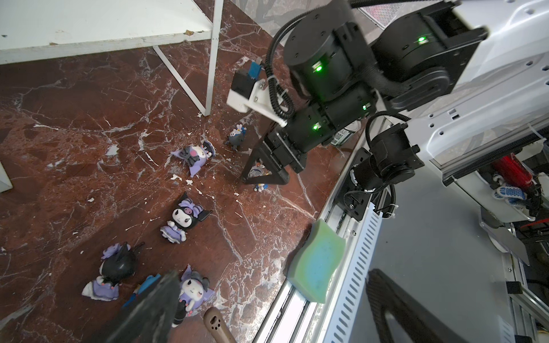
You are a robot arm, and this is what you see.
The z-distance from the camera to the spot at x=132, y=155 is 12 in.
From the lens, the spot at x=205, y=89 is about 17 in away.
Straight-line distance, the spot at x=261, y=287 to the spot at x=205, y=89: 15 in.
